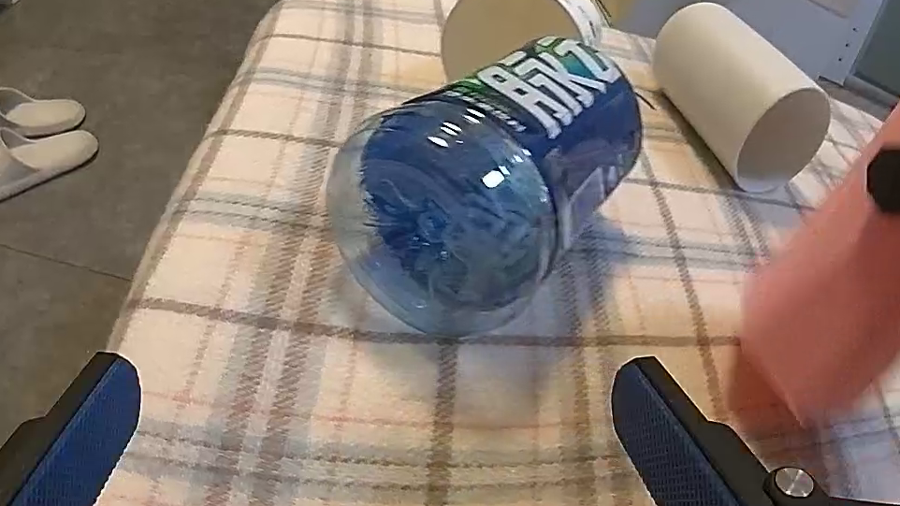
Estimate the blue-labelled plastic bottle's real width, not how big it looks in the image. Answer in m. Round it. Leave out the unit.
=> 0.06
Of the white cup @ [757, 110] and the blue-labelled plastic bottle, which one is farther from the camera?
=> white cup
